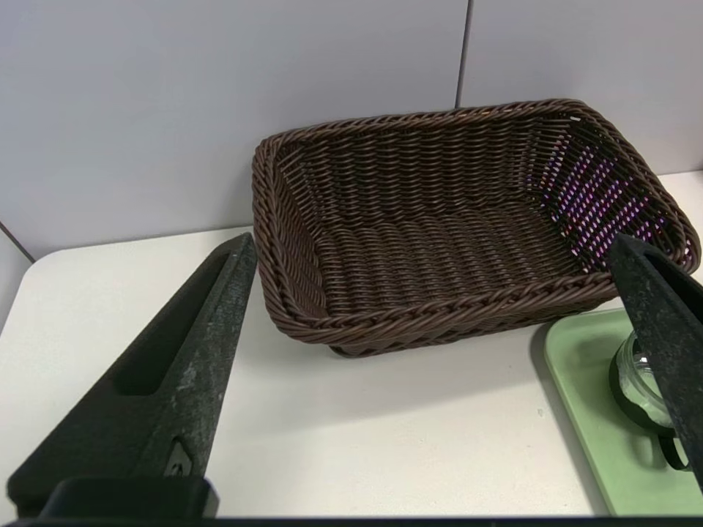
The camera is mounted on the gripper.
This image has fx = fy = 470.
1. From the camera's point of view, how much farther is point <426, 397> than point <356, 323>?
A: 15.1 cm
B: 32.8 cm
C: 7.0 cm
C: 7.0 cm
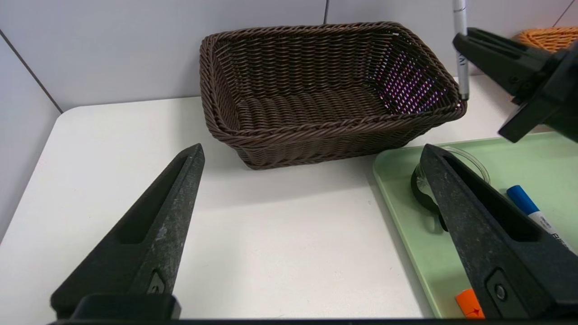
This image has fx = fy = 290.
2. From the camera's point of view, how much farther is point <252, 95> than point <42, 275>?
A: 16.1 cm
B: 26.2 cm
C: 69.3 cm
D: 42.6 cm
A: 16.1 cm
